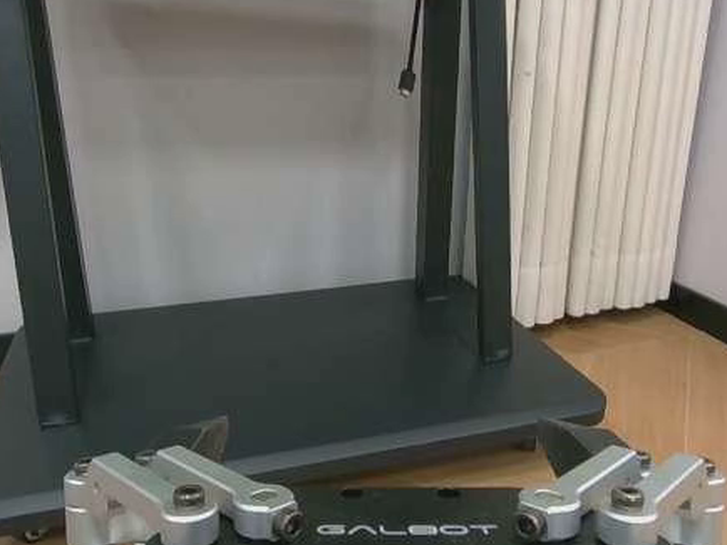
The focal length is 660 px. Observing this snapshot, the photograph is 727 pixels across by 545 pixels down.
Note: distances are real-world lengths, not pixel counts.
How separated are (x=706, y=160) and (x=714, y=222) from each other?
0.340 ft

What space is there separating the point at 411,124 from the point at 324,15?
21.9 centimetres

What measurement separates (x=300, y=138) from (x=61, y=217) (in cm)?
37.2

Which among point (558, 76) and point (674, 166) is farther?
point (674, 166)

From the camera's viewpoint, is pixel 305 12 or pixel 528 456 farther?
pixel 305 12

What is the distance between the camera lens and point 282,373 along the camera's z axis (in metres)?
0.815

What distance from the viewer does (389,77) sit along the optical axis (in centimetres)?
103.0

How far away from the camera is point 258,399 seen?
755mm

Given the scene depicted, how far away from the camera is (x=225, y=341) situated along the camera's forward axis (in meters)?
0.894

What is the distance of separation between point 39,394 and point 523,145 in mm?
721

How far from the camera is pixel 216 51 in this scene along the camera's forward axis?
0.933 m

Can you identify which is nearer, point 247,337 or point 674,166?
point 247,337

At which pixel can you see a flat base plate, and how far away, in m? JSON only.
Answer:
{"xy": [278, 376], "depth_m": 0.806}

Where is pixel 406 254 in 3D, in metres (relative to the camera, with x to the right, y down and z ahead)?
(0.074, -0.032, 1.143)

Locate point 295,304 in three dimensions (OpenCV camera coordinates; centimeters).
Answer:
(-10.5, 5.0, 101.8)

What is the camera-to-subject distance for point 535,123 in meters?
0.969

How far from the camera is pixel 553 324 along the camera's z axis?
114.5 centimetres

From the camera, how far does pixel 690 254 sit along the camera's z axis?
1.145 metres
